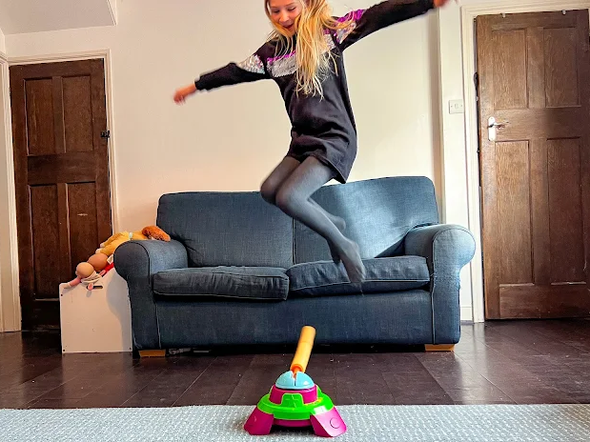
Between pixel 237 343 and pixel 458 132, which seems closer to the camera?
pixel 237 343

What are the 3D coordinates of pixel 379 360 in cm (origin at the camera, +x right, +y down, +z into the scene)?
(43, 70, 274)

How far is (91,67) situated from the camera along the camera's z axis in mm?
4092

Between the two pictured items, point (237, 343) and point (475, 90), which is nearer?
point (237, 343)

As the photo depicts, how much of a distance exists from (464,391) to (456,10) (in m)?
2.72

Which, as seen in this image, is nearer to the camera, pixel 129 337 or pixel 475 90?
pixel 129 337

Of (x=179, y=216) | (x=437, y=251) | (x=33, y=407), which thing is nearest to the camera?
(x=33, y=407)

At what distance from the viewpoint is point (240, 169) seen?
13.0ft

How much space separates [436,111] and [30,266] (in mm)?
3245

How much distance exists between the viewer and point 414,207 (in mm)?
3516

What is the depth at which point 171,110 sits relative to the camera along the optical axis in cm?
403

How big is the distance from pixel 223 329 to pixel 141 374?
1.70 feet

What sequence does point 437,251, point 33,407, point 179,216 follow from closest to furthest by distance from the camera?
point 33,407
point 437,251
point 179,216

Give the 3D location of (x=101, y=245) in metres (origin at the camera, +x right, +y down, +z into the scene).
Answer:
(-1.29, 0.16, 3.64)

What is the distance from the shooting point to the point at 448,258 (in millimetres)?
2868

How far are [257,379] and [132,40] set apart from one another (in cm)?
284

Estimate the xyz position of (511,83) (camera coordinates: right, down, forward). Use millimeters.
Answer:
(1510, -961, 3796)

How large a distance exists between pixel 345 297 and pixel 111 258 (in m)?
1.50

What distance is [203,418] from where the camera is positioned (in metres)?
1.89

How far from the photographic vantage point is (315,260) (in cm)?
346

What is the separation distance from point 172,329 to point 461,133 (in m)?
2.31

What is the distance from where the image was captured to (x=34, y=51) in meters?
4.14

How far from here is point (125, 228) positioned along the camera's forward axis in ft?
13.2
